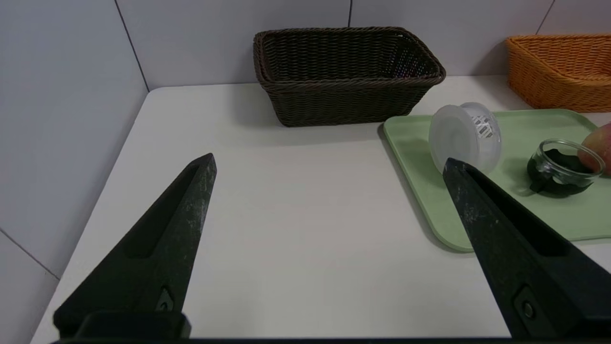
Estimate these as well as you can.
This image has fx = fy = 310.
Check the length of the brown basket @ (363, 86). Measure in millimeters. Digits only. 290
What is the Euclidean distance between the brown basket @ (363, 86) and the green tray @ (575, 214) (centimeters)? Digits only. 33.0
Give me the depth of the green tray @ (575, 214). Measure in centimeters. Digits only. 40.3
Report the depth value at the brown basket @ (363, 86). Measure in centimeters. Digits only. 44.8
